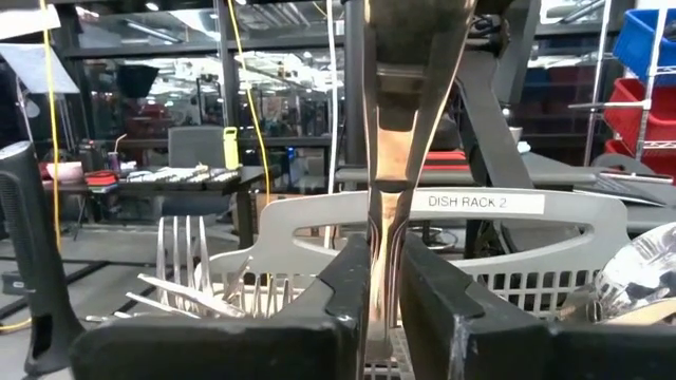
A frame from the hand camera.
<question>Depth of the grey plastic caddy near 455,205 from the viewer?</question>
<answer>Approximately 22 centimeters.</answer>
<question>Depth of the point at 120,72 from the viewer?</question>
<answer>Approximately 333 centimeters.</answer>
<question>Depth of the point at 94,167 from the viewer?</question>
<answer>Approximately 181 centimeters.</answer>
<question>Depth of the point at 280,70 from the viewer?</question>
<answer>Approximately 324 centimeters.</answer>
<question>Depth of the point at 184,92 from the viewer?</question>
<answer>Approximately 334 centimeters.</answer>
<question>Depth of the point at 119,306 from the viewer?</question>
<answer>Approximately 203 centimeters.</answer>
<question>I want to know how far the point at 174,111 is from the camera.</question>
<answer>It's about 338 centimeters away.</answer>
